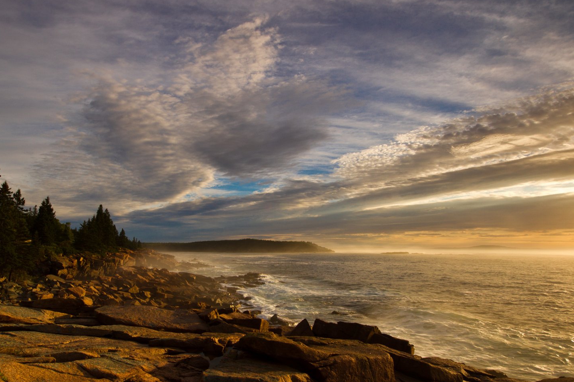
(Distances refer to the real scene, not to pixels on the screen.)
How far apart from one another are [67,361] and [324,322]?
33.9 ft

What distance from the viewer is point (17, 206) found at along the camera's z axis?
191 feet

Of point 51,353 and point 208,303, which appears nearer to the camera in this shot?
point 51,353

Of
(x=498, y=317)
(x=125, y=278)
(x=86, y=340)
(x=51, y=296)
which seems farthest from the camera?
(x=125, y=278)

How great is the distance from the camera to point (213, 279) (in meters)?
47.5

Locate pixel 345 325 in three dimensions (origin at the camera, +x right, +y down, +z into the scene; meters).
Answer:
(2.39, 5.82, 14.26)

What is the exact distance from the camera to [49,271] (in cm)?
3676

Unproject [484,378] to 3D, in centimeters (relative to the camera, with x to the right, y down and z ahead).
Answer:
(694, 678, 1252)

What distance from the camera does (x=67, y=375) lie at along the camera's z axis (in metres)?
6.81

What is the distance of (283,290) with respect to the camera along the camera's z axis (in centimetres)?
3991

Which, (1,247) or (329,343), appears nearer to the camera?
(329,343)

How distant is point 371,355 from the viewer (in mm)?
10136

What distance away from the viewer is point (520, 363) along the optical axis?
16664mm

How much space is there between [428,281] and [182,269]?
47724 mm

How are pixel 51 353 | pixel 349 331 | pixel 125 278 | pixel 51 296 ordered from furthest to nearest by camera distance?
pixel 125 278, pixel 51 296, pixel 349 331, pixel 51 353

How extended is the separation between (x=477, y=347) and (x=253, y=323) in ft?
41.0

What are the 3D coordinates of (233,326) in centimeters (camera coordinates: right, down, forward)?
(-243, 598, 1398)

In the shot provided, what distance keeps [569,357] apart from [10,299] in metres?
33.6

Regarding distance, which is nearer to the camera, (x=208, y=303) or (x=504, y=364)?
(x=504, y=364)

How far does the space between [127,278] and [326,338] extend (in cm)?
3076

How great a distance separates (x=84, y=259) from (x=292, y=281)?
103ft

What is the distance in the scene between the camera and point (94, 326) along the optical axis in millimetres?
11722

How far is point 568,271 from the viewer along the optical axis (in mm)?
75057
